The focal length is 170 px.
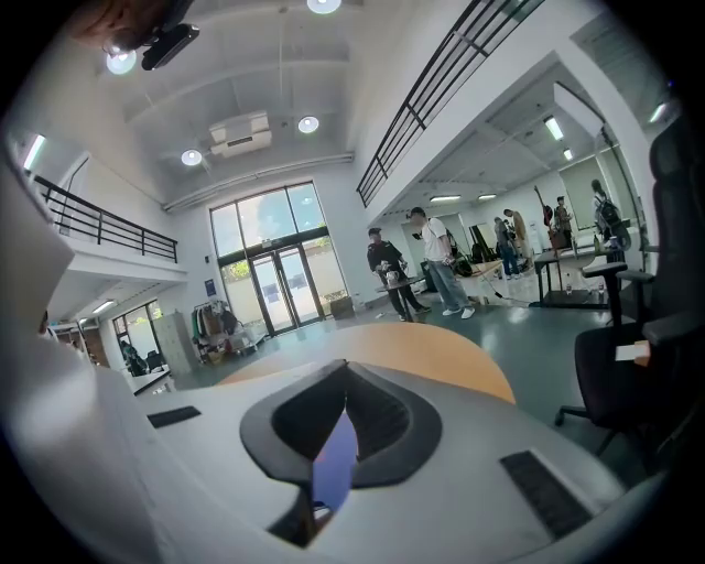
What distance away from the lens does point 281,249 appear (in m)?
4.18

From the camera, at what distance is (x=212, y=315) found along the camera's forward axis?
3.21 metres

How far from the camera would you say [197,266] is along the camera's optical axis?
3.43 meters

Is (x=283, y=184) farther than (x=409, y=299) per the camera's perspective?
Yes

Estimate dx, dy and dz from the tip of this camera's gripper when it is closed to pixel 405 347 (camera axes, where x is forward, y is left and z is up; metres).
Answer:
(0.330, -0.169, -0.134)

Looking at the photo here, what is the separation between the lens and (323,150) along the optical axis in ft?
13.08

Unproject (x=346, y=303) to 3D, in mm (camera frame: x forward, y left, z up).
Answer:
(4082, 49, -546)

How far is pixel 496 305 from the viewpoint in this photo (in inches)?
75.96

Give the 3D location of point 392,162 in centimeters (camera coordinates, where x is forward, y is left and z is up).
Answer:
(278.4, -86.6, 233.0)

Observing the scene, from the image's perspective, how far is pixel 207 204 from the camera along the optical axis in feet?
11.64

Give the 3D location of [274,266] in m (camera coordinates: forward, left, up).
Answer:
(4.134, 1.927, 0.406)

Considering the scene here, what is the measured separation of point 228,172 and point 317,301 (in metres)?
4.29

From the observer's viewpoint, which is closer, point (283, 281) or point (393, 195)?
point (393, 195)

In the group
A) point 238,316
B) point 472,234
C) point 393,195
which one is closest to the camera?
point 393,195

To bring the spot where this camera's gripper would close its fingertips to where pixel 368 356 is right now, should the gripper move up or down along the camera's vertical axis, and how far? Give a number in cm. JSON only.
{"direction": "down", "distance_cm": 16.5}

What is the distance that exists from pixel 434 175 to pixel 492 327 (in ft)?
9.48

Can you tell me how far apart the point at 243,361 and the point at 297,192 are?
174.60 inches

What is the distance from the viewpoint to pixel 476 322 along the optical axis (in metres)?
1.76

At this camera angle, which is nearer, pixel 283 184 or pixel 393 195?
pixel 393 195

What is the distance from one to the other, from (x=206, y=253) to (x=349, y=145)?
480.0 cm

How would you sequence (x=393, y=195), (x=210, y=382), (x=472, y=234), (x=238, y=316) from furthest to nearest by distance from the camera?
(x=472, y=234), (x=238, y=316), (x=393, y=195), (x=210, y=382)

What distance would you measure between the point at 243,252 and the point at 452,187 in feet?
18.15

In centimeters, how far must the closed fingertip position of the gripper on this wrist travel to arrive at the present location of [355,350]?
45.1

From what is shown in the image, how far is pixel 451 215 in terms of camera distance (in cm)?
512.6

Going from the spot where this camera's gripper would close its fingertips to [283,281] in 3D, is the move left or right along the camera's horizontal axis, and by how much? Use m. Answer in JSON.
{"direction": "left", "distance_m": 1.679}

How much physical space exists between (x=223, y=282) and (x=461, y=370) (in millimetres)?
4940

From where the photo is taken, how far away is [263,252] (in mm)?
4050
